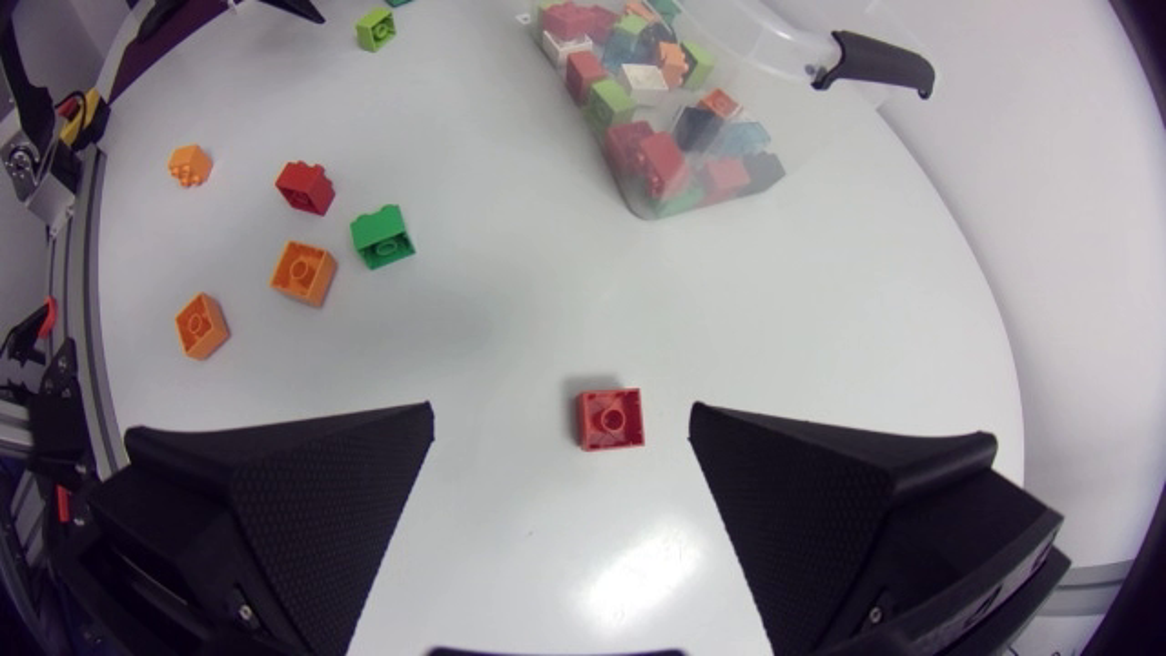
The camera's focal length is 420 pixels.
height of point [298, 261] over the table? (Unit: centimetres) 2.1 centimeters
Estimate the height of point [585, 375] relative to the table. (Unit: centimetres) 0.0 centimeters
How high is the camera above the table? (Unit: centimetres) 23.6 centimeters
